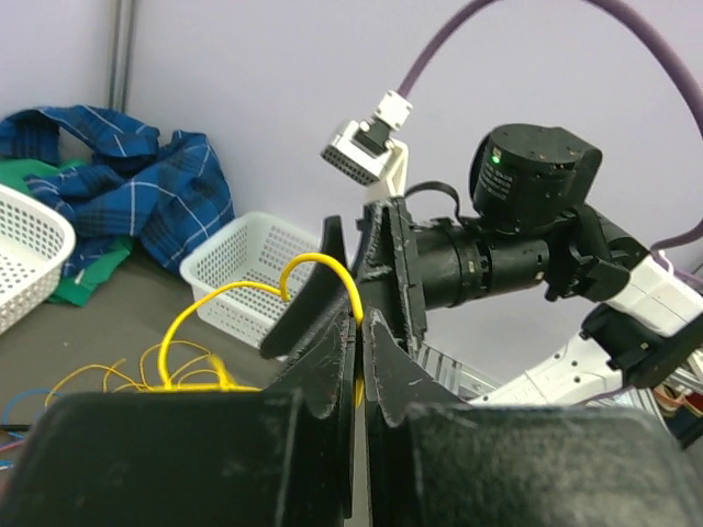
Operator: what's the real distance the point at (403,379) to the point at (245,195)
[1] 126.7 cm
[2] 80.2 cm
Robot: [2] 80.2 cm
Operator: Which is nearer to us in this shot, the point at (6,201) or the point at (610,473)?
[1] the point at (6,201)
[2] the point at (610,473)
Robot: [2] the point at (610,473)
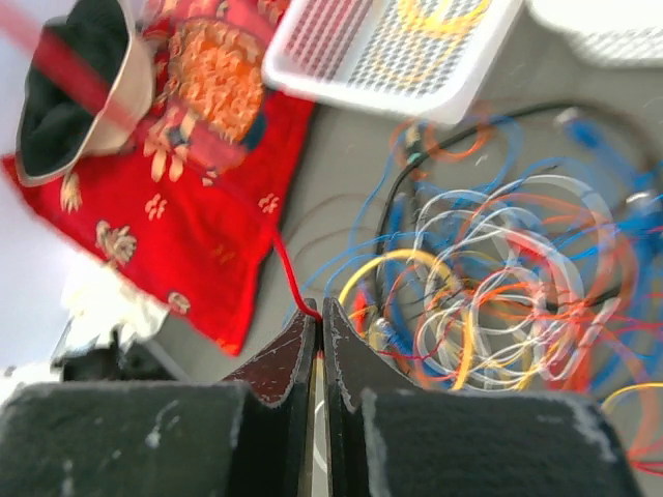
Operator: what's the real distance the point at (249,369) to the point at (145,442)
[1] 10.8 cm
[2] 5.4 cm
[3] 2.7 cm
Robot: [2] 5.4 cm
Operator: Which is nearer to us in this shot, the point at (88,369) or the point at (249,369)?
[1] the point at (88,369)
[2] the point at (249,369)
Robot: [2] the point at (249,369)
